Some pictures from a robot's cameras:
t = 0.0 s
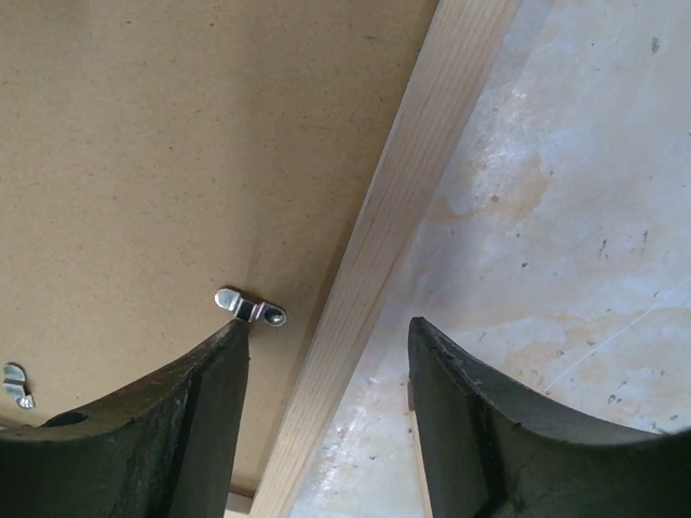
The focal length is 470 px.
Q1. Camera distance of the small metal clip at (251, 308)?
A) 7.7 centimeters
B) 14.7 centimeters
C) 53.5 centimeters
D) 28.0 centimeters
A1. B

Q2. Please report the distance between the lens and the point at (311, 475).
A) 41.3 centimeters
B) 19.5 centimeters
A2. B

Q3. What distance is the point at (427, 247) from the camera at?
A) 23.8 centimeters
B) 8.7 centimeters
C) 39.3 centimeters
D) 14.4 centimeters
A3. D

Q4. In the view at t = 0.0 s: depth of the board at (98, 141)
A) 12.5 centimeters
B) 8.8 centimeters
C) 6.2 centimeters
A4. A

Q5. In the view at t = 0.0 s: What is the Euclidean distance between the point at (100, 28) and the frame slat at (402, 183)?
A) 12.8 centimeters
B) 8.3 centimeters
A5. B

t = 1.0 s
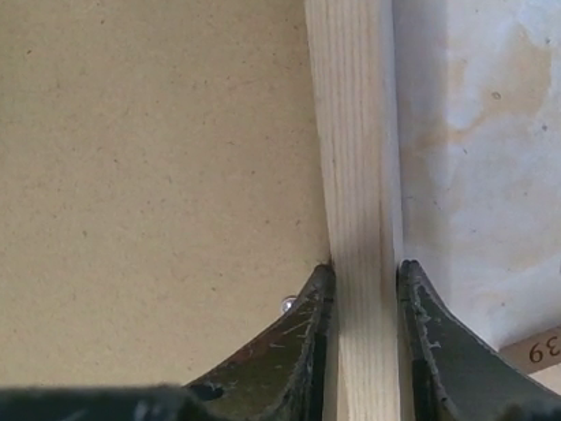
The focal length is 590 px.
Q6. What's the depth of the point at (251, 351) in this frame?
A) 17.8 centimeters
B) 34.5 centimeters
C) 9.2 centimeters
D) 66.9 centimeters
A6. C

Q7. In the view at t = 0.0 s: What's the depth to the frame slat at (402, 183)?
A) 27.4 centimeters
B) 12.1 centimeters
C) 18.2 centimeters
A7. B

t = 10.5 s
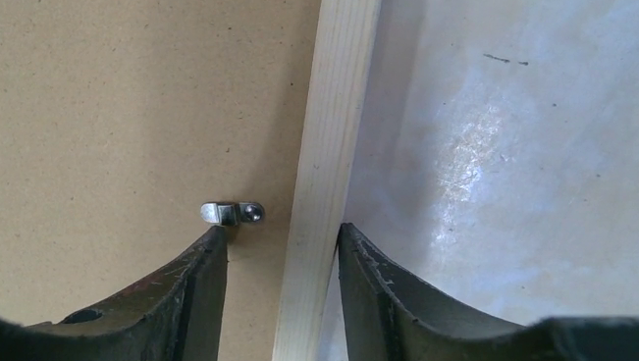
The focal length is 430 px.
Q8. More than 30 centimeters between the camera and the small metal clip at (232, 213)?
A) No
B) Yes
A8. A

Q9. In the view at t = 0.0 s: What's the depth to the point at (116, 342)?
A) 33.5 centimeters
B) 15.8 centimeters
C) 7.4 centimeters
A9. B

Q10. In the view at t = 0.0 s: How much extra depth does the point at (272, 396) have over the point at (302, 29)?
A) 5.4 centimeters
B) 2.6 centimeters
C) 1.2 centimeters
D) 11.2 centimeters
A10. A

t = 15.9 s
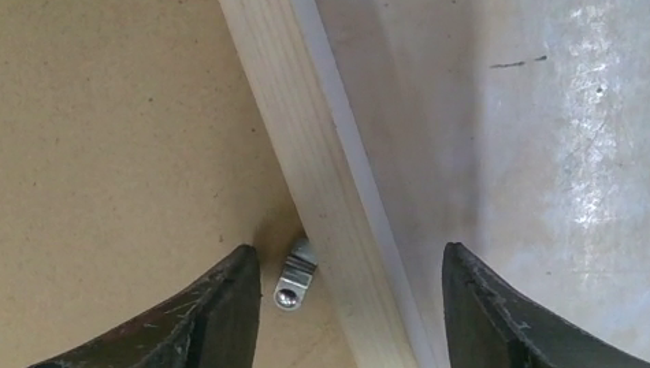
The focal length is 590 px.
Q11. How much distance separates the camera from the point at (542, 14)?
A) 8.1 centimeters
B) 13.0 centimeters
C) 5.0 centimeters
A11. B

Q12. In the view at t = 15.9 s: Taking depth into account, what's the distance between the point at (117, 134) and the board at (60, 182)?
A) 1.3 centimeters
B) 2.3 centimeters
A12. B

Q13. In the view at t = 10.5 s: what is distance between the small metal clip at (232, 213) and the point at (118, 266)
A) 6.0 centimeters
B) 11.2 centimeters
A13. A

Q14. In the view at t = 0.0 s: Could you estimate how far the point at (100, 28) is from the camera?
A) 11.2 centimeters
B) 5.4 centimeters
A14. A

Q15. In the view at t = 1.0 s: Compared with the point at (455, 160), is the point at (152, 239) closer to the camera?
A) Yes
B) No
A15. B

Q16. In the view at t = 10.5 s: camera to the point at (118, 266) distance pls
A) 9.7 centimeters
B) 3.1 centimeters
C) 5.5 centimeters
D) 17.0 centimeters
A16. D

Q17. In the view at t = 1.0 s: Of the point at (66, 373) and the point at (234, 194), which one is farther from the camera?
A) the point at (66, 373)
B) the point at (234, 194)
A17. A

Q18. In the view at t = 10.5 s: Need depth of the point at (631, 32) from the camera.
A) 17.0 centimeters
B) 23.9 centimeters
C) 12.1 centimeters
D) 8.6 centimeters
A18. C

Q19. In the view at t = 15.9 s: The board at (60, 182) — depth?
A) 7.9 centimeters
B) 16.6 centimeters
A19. B

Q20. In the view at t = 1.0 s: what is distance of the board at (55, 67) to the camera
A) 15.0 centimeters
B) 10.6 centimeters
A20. A

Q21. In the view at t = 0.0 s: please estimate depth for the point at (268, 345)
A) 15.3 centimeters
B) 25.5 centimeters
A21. A

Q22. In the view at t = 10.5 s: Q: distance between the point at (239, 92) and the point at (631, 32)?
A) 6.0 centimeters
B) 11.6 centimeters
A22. B

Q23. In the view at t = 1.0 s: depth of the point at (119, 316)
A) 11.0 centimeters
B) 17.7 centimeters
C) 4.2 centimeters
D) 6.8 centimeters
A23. B

